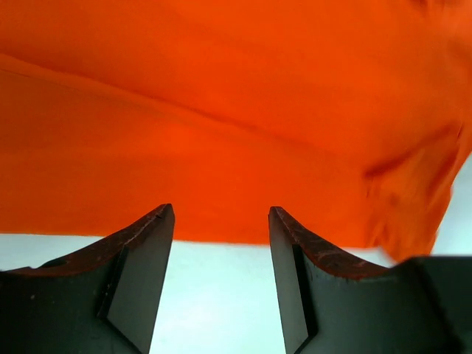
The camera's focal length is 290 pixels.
distance left right from fingers to the fabric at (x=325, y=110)? Right 10.4 cm.
How far in the gripper's pointing direction does the fabric lie beyond the fingertips? 16.8 cm.
